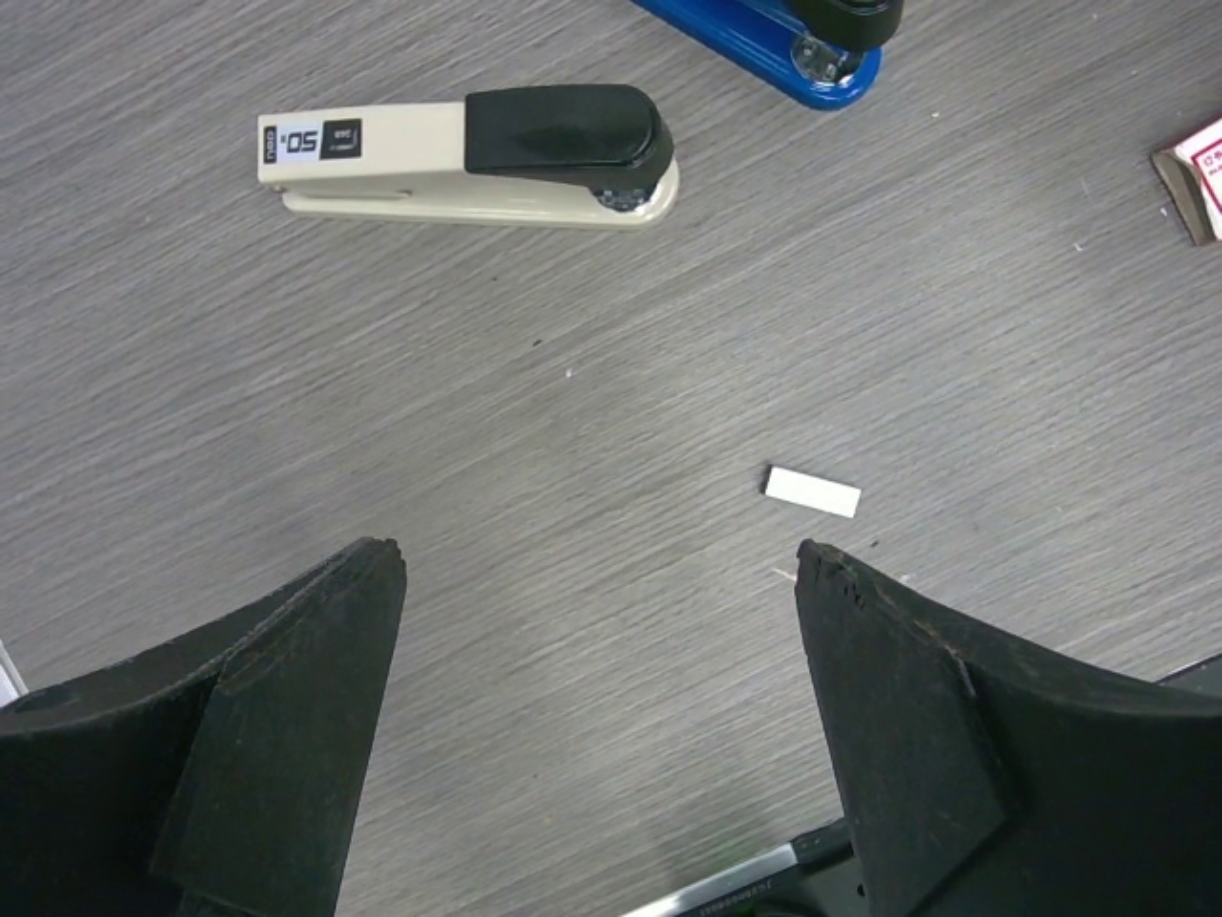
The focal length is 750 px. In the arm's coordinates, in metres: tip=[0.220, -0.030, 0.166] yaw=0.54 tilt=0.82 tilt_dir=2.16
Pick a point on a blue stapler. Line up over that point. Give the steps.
Blue stapler: at (816, 75)
Spot straight below the gripper: (619, 486)
Offset right in the picture ≈ 0.073 m
Offset up in the picture ≈ 0.155 m
Picture right, in the arm's axes = (cos(yaw), sin(yaw)) = (cos(0.54), sin(0.54)) = (0.858, 0.514)
Picture up, in the arm's axes = (-sin(yaw), cos(yaw)) = (-0.514, 0.858)
Move = offset right × picture right + offset up × picture up = 0.073 × (0.858, 0.514) + 0.155 × (-0.514, 0.858) = (-0.017, 0.171) m
New position = tip + move = (0.220, -0.030) + (-0.017, 0.171) = (0.203, 0.141) m
Length of the move = √((-0.017)² + 0.171²) = 0.172 m
Lined up before moving (within 0.02 m)? 0.172 ≥ 0.02, so no
